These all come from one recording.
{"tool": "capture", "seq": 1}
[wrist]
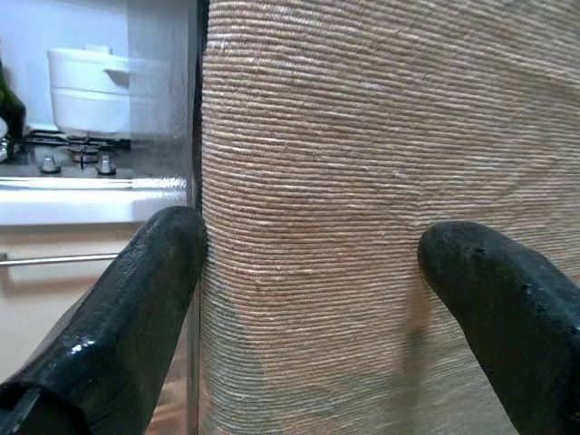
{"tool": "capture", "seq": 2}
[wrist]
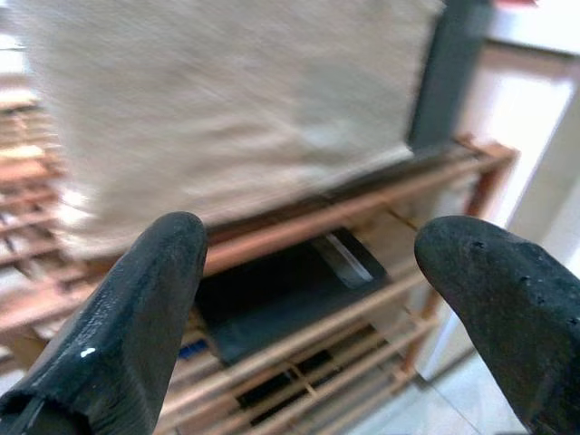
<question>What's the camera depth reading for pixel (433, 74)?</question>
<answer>roughly 14.1 inches</answer>
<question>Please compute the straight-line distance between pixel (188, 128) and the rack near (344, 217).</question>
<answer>roughly 7.1 inches</answer>
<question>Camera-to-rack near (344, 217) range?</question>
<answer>roughly 14.3 inches</answer>
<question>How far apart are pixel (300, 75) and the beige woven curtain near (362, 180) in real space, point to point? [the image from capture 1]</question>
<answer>roughly 1.3 inches</answer>
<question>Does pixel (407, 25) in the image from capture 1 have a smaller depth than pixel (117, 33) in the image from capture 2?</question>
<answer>yes</answer>
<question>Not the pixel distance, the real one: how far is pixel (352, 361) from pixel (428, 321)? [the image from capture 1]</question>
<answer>roughly 1.2 inches</answer>
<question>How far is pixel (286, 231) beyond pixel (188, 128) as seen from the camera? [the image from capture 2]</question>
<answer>roughly 3.4 inches</answer>
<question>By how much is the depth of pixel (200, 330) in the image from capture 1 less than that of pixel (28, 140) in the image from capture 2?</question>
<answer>14.0 inches</answer>
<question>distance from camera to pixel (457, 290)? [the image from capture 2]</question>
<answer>roughly 3.4 inches</answer>
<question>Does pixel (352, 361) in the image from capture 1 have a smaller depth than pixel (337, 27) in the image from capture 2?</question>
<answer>yes</answer>
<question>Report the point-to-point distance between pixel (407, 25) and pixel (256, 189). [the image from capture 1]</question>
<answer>roughly 2.1 inches</answer>
